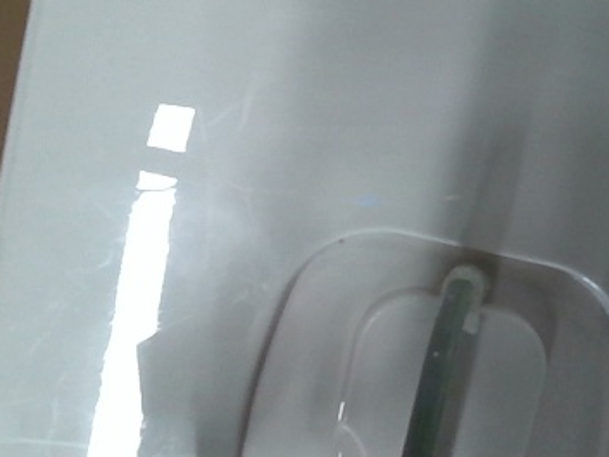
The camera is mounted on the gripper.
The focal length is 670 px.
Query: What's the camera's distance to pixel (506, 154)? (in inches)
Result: 6.3
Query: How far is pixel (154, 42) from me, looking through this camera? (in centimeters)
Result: 16.7
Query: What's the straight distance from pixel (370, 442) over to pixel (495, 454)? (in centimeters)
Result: 3.3
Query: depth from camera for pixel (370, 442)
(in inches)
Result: 6.7
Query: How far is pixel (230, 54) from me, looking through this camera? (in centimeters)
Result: 16.6
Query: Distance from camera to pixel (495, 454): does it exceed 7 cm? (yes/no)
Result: yes
